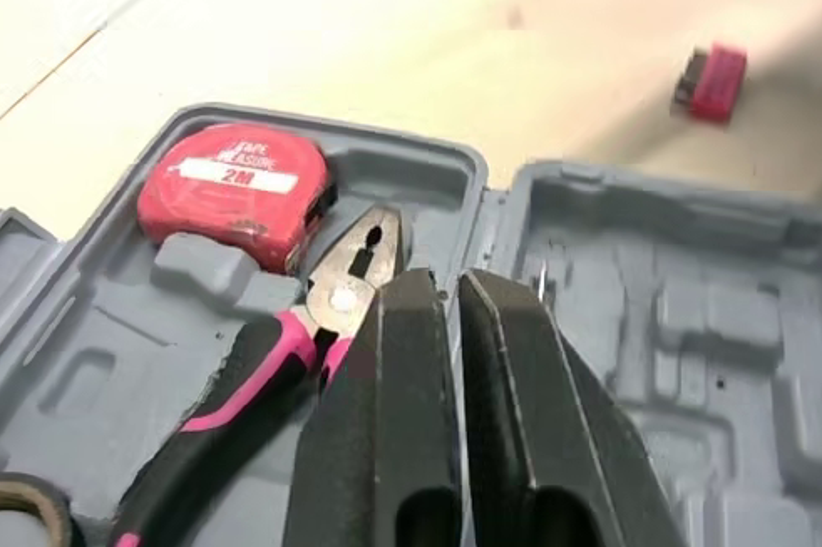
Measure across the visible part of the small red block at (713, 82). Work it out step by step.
True size ≈ 2.6 cm
Endpoints: (682, 74), (738, 90)
Size in the image = √((738 - 682)² + (90 - 74)²) = 58 px
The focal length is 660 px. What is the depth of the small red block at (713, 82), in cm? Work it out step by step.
Distance from the camera = focal length · true size / size in the image = 660 · 2.6 / 58 = 29.6 cm
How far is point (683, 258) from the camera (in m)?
0.223
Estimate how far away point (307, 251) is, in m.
0.212
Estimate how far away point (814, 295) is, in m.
0.214
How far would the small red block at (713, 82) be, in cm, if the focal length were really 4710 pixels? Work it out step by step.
Distance from the camera = focal length · true size / size in the image = 4710 · 2.6 / 58 = 211.1 cm
